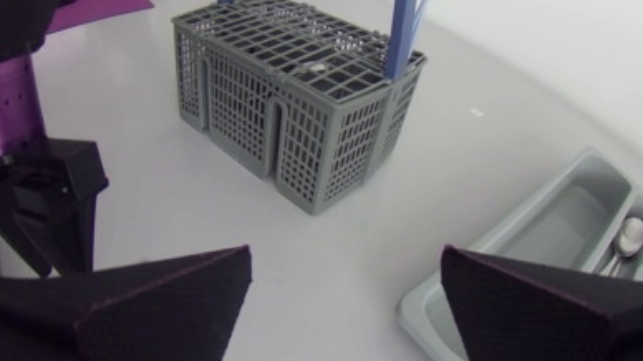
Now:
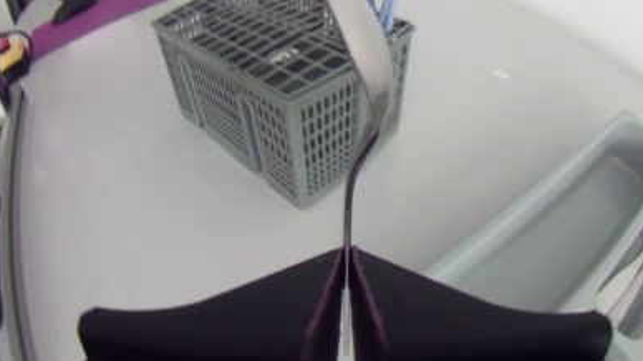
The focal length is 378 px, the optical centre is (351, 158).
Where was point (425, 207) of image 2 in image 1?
[424, 221]
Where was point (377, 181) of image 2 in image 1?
[376, 198]
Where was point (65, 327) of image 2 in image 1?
hidden
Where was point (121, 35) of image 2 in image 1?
[104, 35]
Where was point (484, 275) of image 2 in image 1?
hidden
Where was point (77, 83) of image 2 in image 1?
[60, 74]
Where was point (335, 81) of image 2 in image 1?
[373, 95]
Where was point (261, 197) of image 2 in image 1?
[271, 203]
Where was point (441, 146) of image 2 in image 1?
[432, 170]
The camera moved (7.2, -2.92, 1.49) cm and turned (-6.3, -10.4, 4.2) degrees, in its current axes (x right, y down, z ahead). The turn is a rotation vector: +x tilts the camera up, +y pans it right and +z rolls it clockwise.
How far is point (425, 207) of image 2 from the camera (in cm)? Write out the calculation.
Match in image 1: (424, 221)
Lens distortion: small
Without the rotation = (424, 221) rotated by (6.3, 10.4, -4.2) degrees = (500, 173)
Shift in x = 500 - 425 = 75 px
Pixels from centre = 500 - 351 = 149 px
Depth = (focal length * move right - pixels from centre * move ahead) / shift = (378 * 7.2 - 149 * 1.49) / 75 = (2721.6 - 222.01) / 75 = 2499.59 / 75 = 33.3 cm
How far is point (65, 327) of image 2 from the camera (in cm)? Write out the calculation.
Match in image 1: hidden, so can't triangulate
Estimated depth ~ 22.6 cm
